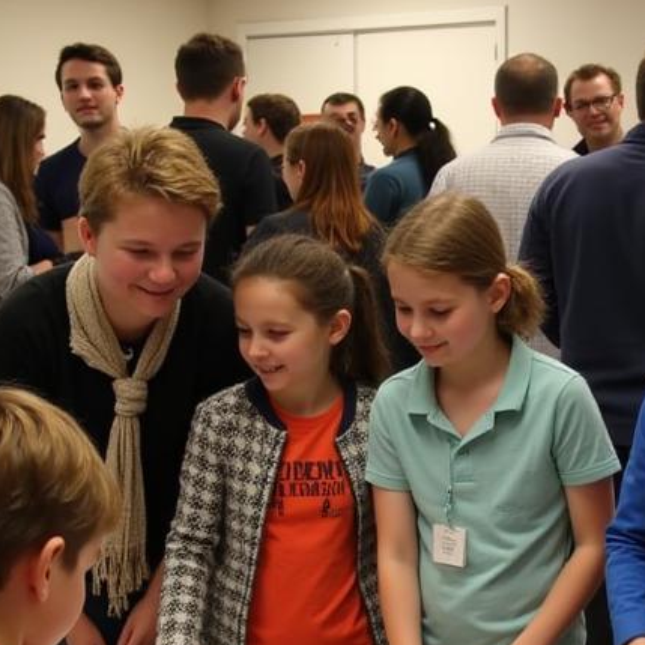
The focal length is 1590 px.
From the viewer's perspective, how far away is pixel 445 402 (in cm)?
232

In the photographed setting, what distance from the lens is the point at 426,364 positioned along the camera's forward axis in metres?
2.33

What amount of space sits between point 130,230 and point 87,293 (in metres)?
0.15

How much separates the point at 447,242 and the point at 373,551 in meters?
0.47

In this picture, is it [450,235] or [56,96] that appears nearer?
[450,235]

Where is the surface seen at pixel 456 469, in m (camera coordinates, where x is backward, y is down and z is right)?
(-2.26, 0.21, 0.19)

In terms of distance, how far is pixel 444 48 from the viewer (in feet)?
30.6

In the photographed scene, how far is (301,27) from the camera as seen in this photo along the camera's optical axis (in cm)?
1005

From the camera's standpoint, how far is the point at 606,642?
3892mm

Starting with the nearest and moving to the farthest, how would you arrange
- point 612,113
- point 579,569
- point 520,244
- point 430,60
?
1. point 579,569
2. point 520,244
3. point 612,113
4. point 430,60

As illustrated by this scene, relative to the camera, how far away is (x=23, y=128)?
16.8 feet

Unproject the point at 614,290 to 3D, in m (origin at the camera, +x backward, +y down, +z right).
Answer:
(-3.81, -0.07, 0.70)

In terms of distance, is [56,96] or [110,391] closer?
[110,391]

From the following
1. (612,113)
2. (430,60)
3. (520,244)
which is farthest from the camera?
(430,60)

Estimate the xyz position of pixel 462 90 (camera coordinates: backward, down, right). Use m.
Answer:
(-9.26, -1.31, 0.80)

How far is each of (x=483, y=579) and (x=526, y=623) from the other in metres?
0.09

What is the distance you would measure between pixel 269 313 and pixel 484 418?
34cm

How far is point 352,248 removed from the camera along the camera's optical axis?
4591 millimetres

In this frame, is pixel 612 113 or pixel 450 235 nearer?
pixel 450 235

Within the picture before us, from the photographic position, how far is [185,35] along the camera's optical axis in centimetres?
1053

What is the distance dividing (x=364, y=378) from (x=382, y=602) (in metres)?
0.36

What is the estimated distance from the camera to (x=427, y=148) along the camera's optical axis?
19.1 ft

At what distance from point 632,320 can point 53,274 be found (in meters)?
1.77
